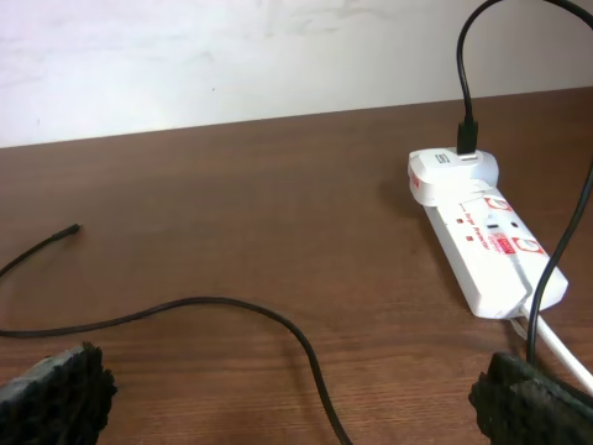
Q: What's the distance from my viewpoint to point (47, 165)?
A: It's roughly 54.6 cm from the lens.
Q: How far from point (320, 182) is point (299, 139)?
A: Around 11.6 cm.
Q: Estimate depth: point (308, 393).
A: 24.9 cm from the camera.
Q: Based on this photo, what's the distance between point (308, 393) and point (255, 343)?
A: Somewhere around 5.4 cm.
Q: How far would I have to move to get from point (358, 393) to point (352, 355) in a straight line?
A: Estimated: 2.7 cm.
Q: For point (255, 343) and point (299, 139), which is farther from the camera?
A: Point (299, 139) is more distant.
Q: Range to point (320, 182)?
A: Estimated at 44.7 cm.
